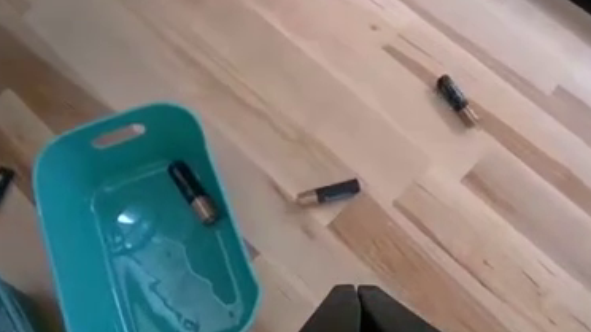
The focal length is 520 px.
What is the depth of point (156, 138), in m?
0.339
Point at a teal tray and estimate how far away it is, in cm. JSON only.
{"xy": [140, 242], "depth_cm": 35.0}
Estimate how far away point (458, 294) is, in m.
0.340
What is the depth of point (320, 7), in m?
0.410
